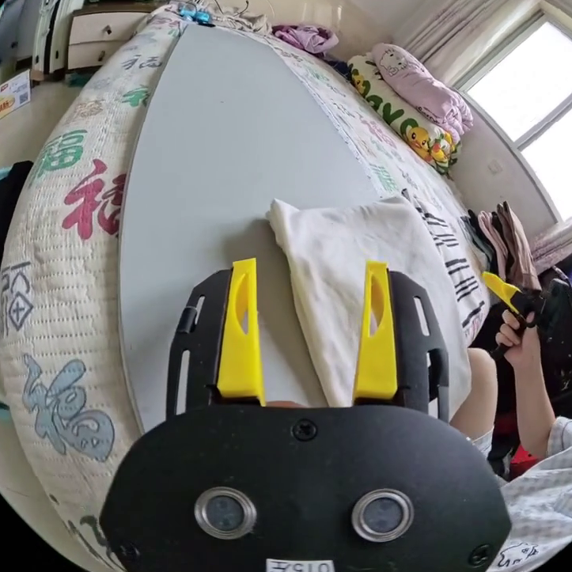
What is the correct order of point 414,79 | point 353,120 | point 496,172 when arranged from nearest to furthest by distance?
point 353,120 → point 414,79 → point 496,172

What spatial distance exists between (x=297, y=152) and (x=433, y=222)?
44.2 centimetres

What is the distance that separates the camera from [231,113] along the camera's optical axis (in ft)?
1.053

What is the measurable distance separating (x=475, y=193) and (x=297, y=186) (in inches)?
68.26

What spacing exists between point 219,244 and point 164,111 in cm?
26.2

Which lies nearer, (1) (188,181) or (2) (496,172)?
(1) (188,181)

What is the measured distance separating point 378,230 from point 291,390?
0.227 metres

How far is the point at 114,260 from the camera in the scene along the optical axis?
0.177 metres

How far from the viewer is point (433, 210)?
0.572 m

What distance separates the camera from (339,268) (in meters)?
0.241

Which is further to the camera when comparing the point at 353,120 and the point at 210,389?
the point at 353,120

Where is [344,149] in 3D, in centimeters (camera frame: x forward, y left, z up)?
(46.9, -14.1, 33.7)

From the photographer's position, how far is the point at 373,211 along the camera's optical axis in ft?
0.931

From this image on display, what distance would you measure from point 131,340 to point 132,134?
11.24 inches

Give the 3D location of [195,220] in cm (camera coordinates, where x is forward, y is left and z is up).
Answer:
(21.8, 9.7, 6.6)

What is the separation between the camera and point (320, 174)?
0.361 meters

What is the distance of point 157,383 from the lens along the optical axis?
0.149 metres

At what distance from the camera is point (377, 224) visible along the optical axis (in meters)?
0.282

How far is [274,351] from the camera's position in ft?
0.667

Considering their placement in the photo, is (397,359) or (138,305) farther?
(138,305)

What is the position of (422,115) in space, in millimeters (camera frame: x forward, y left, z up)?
(870, -774, 973)

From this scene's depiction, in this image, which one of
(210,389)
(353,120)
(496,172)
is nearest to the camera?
(210,389)

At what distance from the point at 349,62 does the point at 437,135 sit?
946 mm
